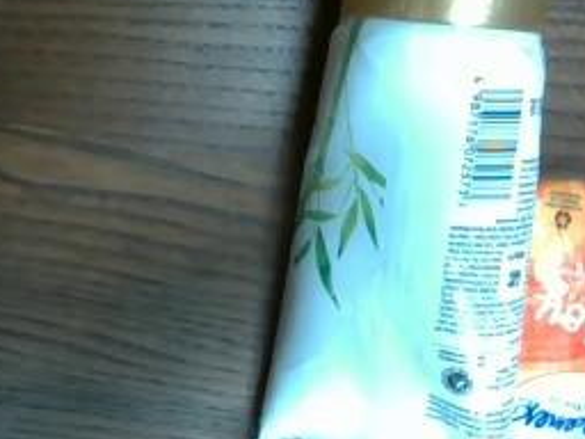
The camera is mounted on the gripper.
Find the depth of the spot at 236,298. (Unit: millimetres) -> Approximately 218 mm.
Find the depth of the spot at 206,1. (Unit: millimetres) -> Approximately 196 mm.
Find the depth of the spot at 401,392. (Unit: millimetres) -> Approximately 194 mm.
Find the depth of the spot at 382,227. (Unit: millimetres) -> Approximately 180 mm.
